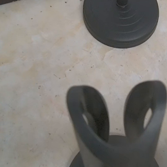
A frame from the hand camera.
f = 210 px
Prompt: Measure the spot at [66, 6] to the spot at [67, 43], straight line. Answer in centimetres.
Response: 6 centimetres.

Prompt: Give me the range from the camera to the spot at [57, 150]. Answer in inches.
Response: 10 inches.

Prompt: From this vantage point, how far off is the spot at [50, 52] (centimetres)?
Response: 31 centimetres.

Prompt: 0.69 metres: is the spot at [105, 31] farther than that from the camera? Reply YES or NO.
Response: NO.

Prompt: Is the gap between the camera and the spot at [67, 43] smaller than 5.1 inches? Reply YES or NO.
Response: NO.

